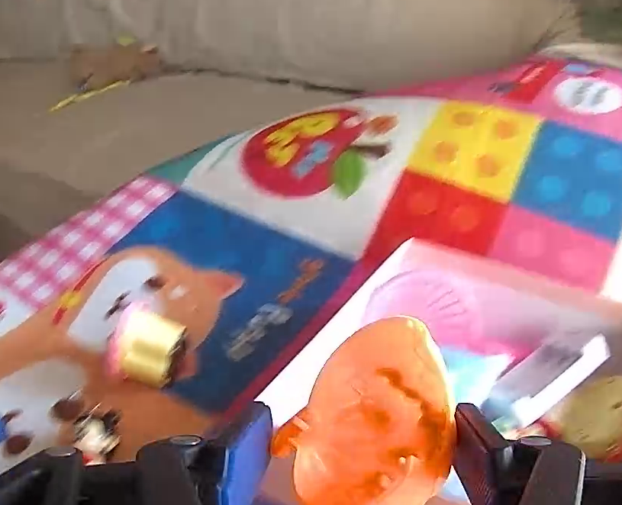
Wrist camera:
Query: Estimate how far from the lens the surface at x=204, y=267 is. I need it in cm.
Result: approximately 48.9 cm
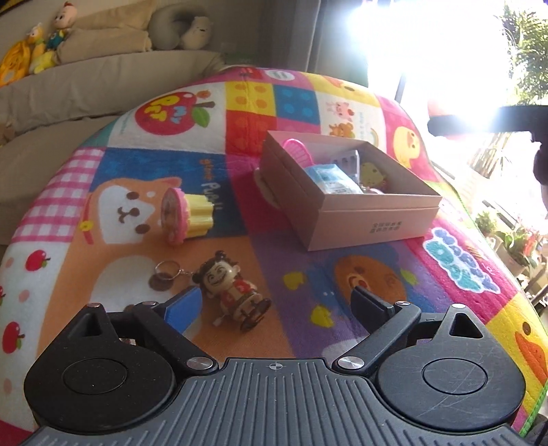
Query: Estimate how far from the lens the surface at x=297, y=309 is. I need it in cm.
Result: approximately 20.9 cm
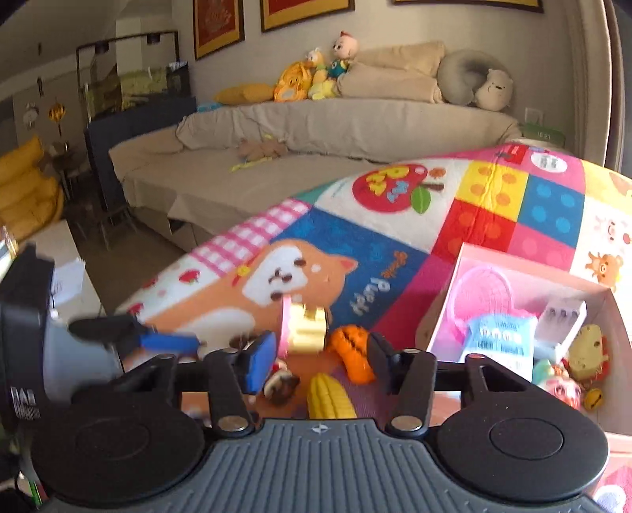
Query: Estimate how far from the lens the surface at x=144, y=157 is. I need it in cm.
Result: approximately 179.1 cm
